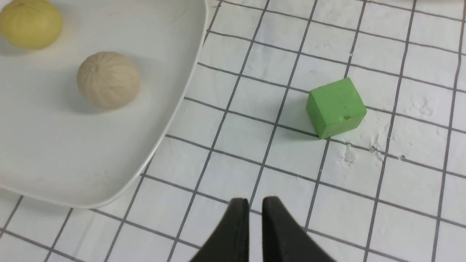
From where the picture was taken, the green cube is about 26.3 centimetres away.
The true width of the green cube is 4.5 centimetres.
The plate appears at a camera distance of 29.1 centimetres.
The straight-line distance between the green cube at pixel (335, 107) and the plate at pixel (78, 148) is 22.2 centimetres.
